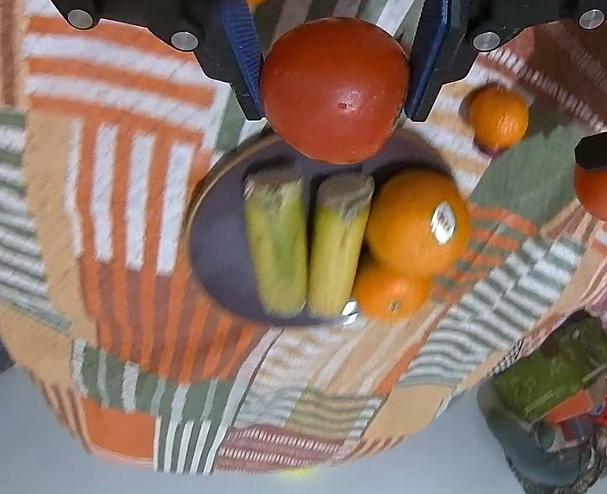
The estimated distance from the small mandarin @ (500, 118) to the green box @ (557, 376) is 1447 millimeters.
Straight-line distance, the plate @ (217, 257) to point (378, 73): 180 millimeters.
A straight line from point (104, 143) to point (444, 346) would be 437 millimeters long.
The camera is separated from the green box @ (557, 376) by 1133 millimeters.
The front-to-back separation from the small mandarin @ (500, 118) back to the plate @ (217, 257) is 69 millimeters.
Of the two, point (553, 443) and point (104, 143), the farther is point (553, 443).
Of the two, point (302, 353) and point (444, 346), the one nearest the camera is point (302, 353).
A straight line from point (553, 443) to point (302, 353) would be 1453 millimeters long.
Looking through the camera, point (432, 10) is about 67 millimeters away.
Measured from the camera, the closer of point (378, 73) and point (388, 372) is point (378, 73).
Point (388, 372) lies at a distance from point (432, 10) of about 433 millimeters.
